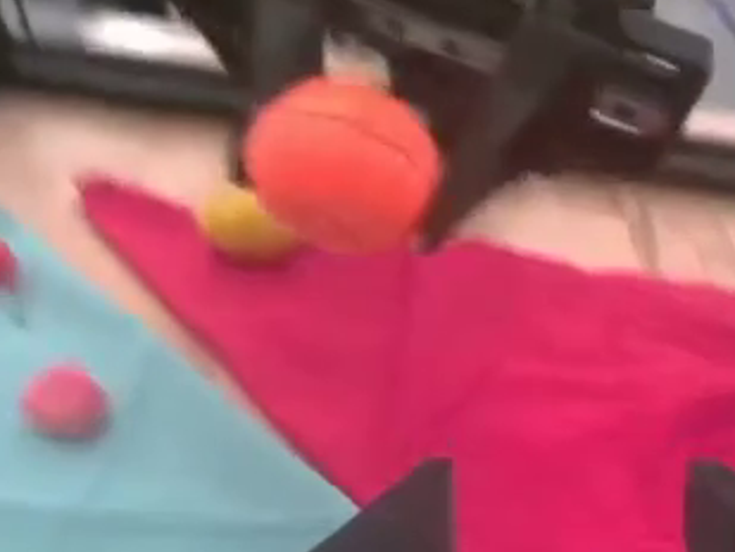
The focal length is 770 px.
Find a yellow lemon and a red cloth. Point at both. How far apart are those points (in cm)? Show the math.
Yellow lemon: pixel (250, 236), depth ~ 42.9 cm
Red cloth: pixel (514, 365), depth ~ 40.5 cm
Offset across the image ~ 16.2 cm
Depth offset = 42.9 - 40.5 = 2.4 cm
Distance = sqrt(offset across the image**2 + depth offset**2) = sqrt(16.2**2 + 2.4**2) = 16.4 cm
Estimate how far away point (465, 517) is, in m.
0.327
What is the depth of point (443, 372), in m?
0.393
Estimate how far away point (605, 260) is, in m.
0.510
